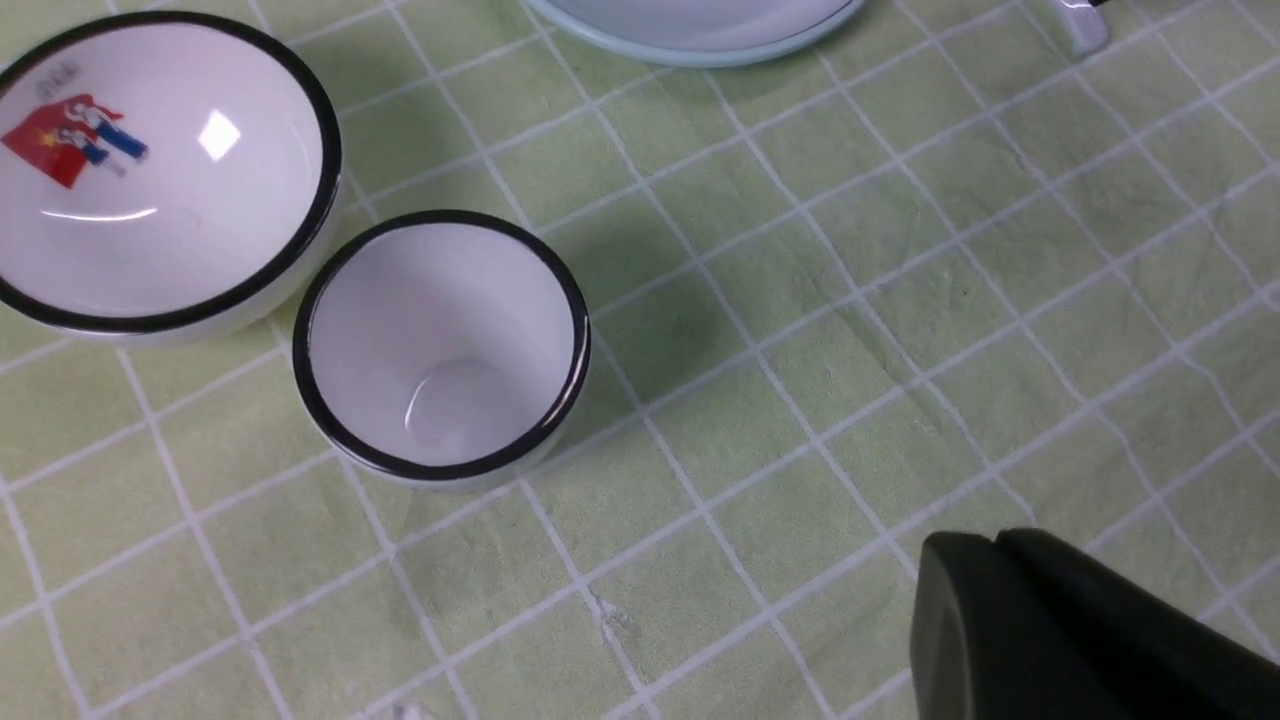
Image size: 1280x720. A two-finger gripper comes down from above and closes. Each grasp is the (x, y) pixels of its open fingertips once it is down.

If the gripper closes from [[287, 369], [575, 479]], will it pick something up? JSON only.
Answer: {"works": true}

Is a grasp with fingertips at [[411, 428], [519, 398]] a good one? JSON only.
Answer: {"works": false, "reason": "too_narrow"}

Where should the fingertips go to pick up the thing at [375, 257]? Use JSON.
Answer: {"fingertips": [[329, 451], [594, 378]]}

